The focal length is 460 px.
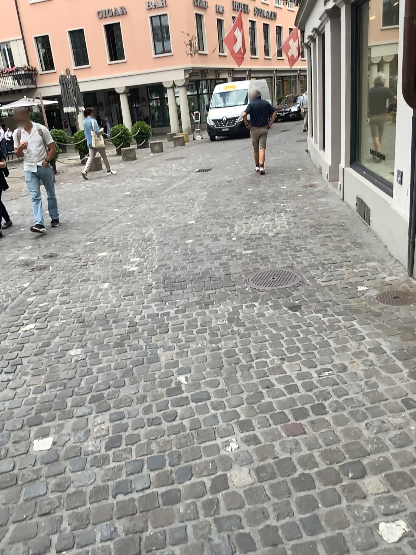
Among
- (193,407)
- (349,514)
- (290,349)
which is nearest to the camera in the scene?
(349,514)

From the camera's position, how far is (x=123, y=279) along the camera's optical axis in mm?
4820

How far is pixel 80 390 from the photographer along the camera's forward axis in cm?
292

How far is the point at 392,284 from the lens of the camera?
3877mm

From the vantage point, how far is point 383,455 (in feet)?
6.81

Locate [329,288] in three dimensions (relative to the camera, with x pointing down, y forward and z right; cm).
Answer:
(14, 395, 105)

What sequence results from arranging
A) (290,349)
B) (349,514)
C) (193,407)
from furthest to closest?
(290,349) > (193,407) > (349,514)

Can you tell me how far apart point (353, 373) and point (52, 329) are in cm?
243

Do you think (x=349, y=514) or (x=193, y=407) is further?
(x=193, y=407)

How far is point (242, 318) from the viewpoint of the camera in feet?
11.9

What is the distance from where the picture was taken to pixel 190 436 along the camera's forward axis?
2375 millimetres

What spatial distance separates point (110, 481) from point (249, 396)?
0.89m

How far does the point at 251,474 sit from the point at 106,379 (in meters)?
1.30

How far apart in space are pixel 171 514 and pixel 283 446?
615 mm

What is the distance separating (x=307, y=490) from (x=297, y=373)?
92cm

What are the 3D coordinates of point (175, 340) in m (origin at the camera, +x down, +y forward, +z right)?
(0.51, 3.44, -0.23)

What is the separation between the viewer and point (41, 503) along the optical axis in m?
2.06

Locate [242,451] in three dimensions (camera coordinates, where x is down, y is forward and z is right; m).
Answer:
(0.86, 2.21, 0.17)

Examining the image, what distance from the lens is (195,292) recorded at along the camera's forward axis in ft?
14.0

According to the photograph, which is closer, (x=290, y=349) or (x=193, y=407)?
(x=193, y=407)

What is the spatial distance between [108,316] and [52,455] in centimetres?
172

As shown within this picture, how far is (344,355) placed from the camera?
2920mm
